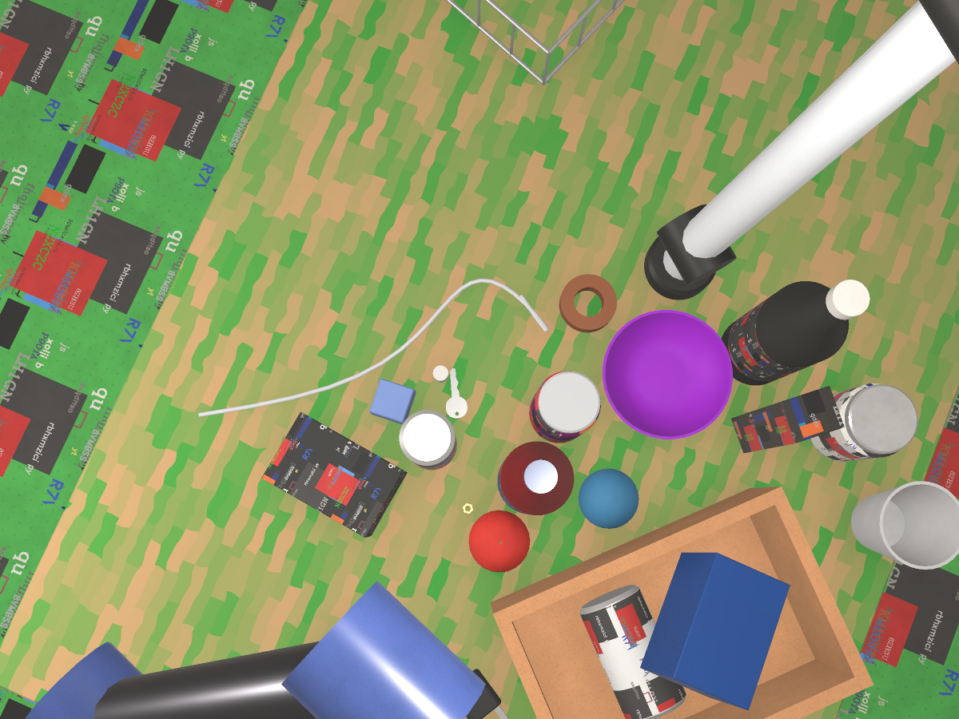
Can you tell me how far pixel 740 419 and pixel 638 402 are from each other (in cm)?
10.8

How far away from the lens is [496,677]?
1121mm

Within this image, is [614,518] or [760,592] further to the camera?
[614,518]

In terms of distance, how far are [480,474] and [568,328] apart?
0.184m

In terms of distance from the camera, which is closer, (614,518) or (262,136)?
(614,518)

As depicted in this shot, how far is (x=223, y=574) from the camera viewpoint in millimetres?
1133

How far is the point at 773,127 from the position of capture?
3.944ft

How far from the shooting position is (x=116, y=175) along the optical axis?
1.908 meters

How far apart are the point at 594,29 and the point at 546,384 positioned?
1.438 ft

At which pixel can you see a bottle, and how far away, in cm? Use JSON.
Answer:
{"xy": [793, 330], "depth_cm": 95.4}

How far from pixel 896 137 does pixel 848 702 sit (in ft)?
3.350

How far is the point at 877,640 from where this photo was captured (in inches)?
71.24

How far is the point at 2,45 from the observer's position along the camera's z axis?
1.938 metres

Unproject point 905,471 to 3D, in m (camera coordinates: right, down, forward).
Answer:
(0.454, 0.120, 1.152)

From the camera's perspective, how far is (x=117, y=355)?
6.119 feet

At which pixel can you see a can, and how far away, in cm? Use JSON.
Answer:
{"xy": [428, 439], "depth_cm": 102.0}

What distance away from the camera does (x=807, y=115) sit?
0.798 meters

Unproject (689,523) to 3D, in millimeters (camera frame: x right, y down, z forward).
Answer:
(205, 160, 1055)

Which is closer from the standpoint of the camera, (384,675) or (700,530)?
(384,675)
